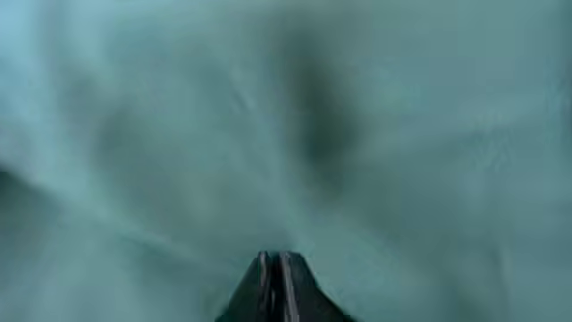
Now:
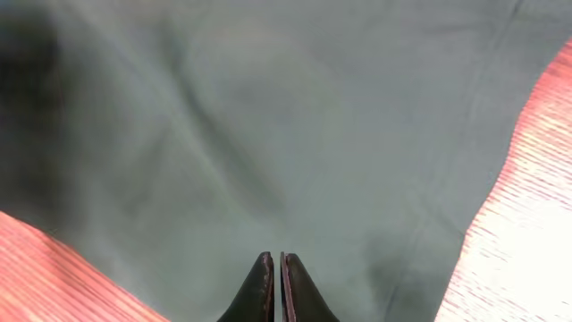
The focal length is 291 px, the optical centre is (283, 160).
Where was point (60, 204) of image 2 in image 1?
out of view
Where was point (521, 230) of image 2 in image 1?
out of view
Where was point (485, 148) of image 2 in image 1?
out of view
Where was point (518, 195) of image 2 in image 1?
out of view
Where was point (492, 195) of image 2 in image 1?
out of view
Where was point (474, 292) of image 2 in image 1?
out of view
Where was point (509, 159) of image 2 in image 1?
out of view
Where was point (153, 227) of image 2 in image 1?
out of view
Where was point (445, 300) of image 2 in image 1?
out of view
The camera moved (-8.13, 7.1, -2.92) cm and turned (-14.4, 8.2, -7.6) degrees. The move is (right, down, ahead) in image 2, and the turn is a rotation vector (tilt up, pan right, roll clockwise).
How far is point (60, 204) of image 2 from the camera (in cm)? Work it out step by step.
Same point in image 1: out of view, so can't triangulate
Depth: about 22.4 cm
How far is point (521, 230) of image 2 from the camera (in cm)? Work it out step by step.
Same point in image 1: out of view, so can't triangulate
Depth: about 14.3 cm
